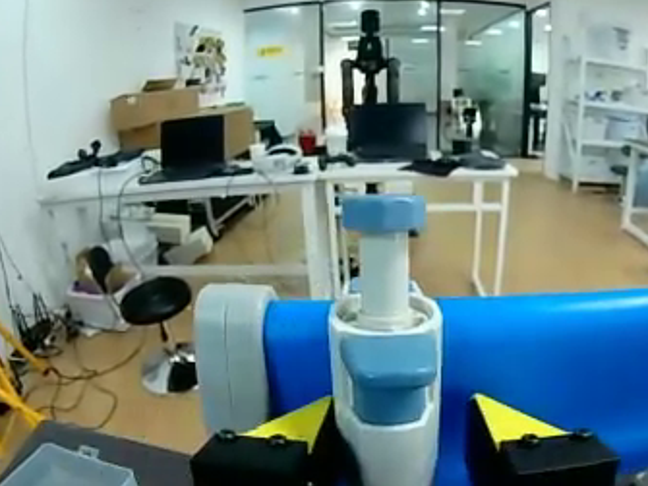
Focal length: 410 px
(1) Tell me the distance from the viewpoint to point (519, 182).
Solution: 13.3 feet from the camera.
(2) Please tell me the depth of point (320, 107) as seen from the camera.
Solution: The camera is 18.3 feet from point (320, 107).
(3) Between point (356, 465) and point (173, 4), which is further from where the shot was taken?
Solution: I think point (173, 4).
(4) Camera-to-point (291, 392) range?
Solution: Depth: 0.4 feet.
